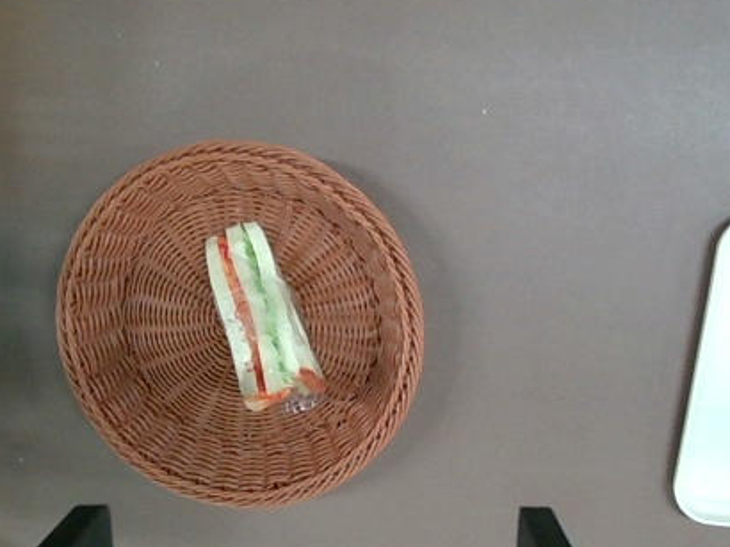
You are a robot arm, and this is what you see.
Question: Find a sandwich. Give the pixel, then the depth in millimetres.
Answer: (260, 318), 496 millimeters

